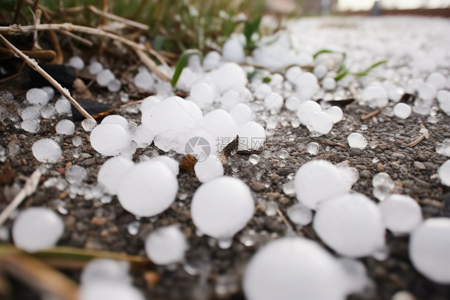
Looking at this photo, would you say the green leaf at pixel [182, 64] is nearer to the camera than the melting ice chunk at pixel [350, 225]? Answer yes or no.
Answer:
No
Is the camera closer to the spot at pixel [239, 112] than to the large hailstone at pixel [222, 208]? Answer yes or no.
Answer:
No
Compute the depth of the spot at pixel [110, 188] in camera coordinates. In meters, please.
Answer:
0.116 m
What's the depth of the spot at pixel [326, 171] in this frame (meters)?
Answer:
0.109 m
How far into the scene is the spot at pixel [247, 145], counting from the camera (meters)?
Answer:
0.144 m
